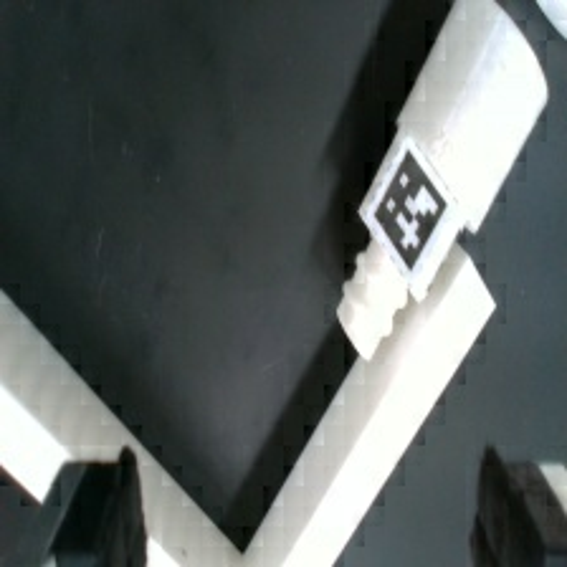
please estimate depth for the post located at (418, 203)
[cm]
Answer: 16.0 cm
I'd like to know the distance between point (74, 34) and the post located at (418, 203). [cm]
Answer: 14.6 cm
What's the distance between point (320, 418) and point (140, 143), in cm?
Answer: 12.1 cm
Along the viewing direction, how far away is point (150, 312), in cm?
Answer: 19.5 cm
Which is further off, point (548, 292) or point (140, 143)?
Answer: point (548, 292)
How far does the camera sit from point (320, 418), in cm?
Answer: 21.9 cm
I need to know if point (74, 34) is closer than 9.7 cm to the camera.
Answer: no
